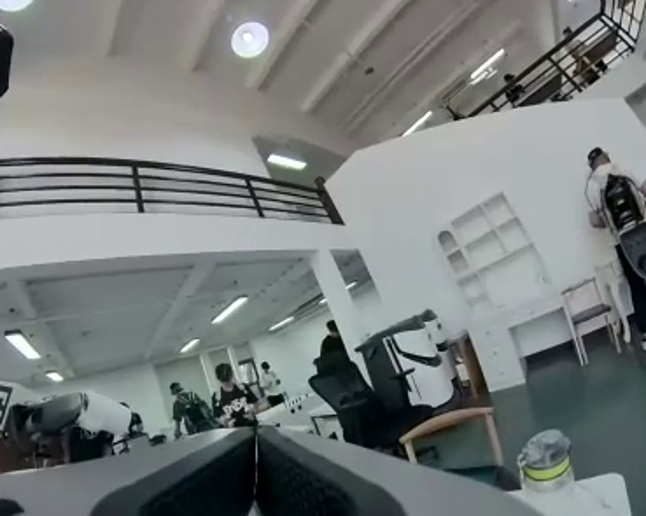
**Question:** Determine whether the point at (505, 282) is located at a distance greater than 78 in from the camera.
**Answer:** yes

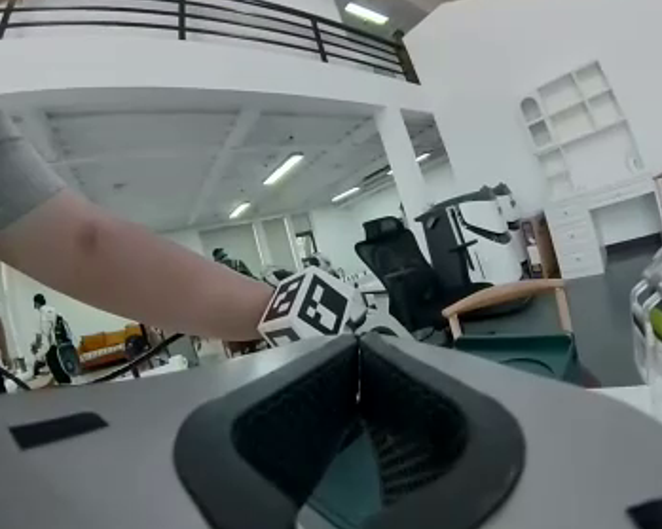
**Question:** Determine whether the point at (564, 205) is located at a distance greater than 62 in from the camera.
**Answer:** yes

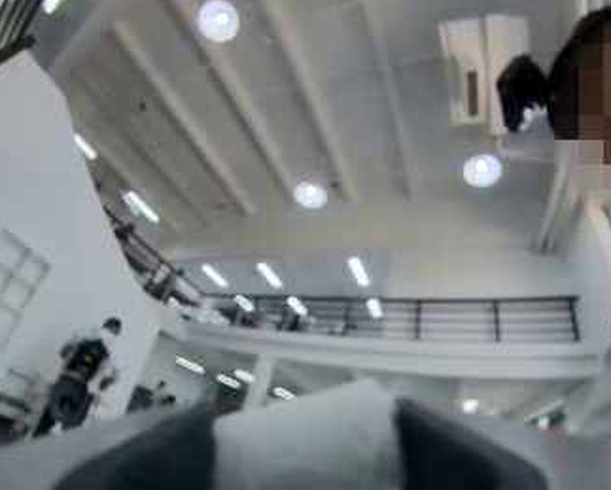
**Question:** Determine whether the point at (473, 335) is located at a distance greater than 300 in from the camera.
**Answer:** no

